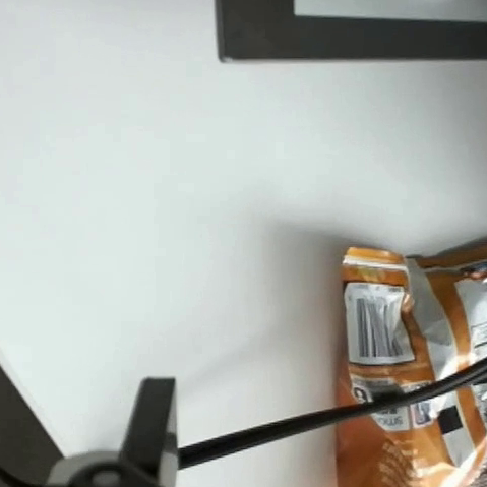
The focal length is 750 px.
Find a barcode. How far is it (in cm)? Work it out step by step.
Location: (372, 301)
Endpoints: (376, 284), (381, 363)
Apparent size = √((381 - 376)² + (363 - 284)²) = 79 px
True size ≈ 3.0 cm
Depth = focal length · true size / apparent size = 750 · 3.0 / 79 = 28.5 cm
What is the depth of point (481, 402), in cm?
30.8
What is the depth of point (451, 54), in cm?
25.2
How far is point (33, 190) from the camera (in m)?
0.250
